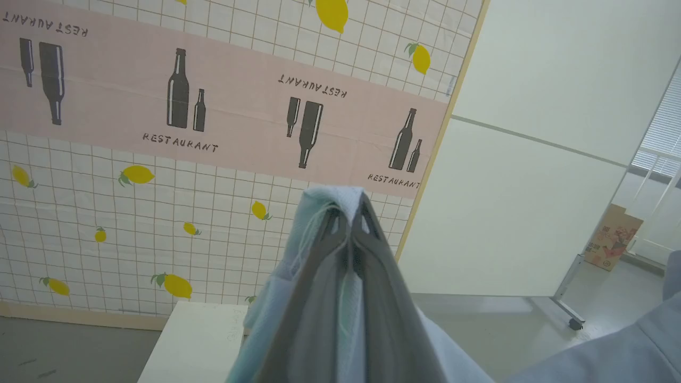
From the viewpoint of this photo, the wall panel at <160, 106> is 63.4 centimetres away.
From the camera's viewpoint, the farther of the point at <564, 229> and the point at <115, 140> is the point at <564, 229>.
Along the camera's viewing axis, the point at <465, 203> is 103.9 centimetres out.
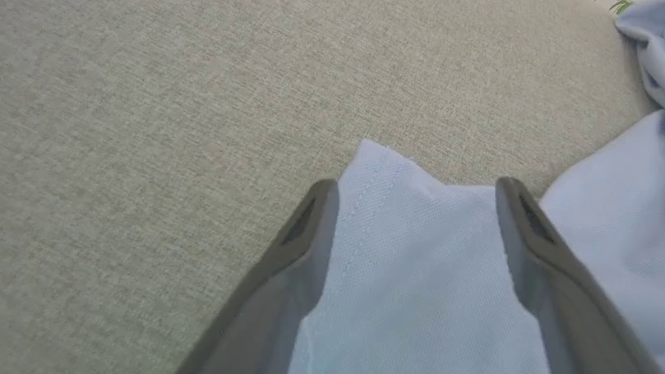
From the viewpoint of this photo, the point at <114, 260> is 13.8 centimetres away.
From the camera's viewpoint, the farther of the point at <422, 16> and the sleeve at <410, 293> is the point at <422, 16>.
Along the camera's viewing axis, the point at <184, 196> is 15.0 centimetres out.
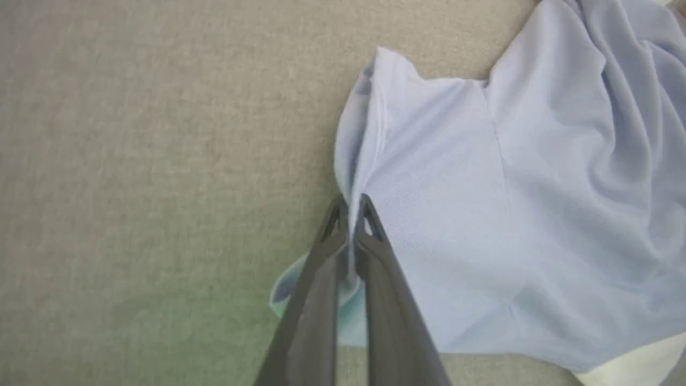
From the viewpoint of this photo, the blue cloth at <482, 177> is 14.2 centimetres away.
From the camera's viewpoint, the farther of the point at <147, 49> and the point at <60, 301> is the point at <147, 49>.
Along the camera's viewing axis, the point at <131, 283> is 9.8 centimetres out.
